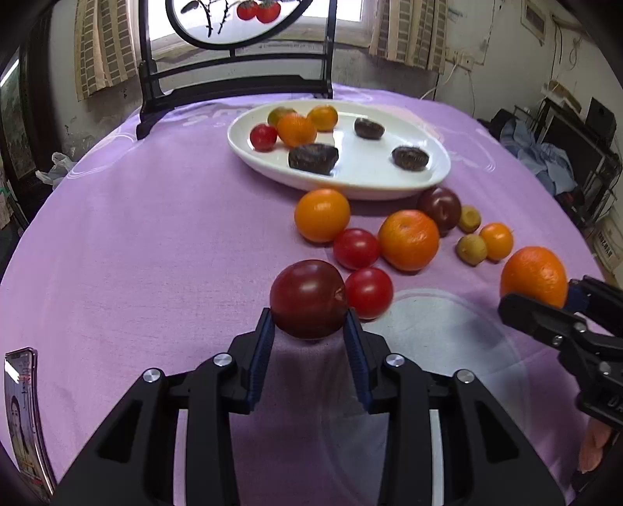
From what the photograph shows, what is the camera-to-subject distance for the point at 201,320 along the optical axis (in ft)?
0.432

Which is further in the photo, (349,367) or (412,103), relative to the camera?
(412,103)

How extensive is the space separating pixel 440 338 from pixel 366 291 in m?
0.064

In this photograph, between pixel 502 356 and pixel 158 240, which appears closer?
pixel 502 356

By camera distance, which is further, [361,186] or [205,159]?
[205,159]

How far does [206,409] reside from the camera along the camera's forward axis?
5.4 cm

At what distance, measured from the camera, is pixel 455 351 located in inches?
4.93

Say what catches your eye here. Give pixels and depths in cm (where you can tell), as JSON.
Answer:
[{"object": "white oval plate", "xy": [351, 183], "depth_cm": 16.3}, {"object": "phone", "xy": [21, 420]}, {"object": "dark red plum", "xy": [308, 298], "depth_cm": 10.2}]

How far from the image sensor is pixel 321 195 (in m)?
0.157

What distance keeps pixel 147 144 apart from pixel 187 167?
13.6cm

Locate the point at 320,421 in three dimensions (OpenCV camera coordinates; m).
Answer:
(0.007, 0.084, 0.101)

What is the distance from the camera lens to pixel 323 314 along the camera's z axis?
0.103 meters

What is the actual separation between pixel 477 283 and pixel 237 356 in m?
0.182

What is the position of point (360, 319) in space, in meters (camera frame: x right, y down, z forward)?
(0.032, 0.038, 0.140)

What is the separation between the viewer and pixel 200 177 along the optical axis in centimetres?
22.0

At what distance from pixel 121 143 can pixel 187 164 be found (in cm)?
21.9

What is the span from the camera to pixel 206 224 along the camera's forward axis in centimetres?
18.1

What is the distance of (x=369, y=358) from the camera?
0.080 meters
